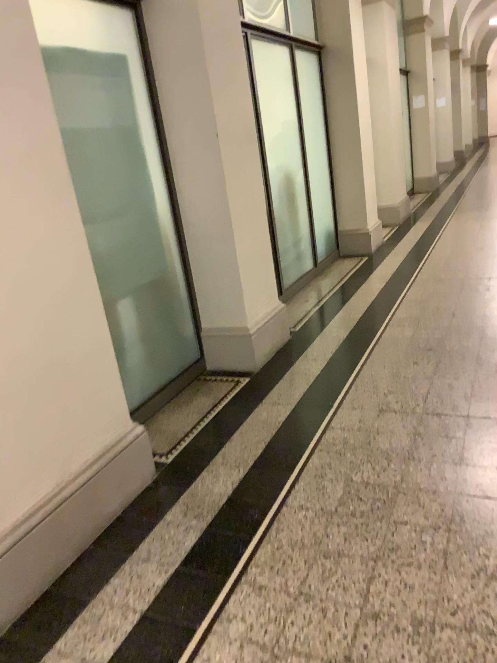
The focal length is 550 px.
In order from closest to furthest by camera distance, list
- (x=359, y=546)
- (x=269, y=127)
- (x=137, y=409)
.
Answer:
(x=359, y=546), (x=137, y=409), (x=269, y=127)

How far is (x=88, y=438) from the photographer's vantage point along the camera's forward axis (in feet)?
7.02

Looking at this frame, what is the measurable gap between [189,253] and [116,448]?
4.86 feet

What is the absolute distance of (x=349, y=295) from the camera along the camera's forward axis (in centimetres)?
465

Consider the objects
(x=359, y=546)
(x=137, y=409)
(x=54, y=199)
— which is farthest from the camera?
(x=137, y=409)

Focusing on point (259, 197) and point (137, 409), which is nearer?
point (137, 409)

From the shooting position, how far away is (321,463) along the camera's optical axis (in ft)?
7.72

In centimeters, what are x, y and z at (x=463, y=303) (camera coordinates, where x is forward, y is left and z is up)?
(401, -157, 15)

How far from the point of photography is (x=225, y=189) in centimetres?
316

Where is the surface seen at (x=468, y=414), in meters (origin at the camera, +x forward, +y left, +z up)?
(2.56, -1.03, -0.42)

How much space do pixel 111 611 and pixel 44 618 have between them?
0.72 feet

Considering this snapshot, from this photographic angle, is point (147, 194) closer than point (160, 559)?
No

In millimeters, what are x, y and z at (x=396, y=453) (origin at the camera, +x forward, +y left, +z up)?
(2354, -636, -551)

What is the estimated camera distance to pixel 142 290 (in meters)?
3.07

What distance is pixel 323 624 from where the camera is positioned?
158 cm

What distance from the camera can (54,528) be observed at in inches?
75.4

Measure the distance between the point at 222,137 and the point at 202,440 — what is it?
5.51 ft

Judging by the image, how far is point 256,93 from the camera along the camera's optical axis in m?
4.37

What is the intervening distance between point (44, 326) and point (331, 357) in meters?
2.00

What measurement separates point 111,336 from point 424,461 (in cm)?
160

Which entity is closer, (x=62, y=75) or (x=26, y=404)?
(x=26, y=404)

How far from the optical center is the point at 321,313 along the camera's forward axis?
435 cm

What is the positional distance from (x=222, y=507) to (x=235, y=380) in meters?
1.30
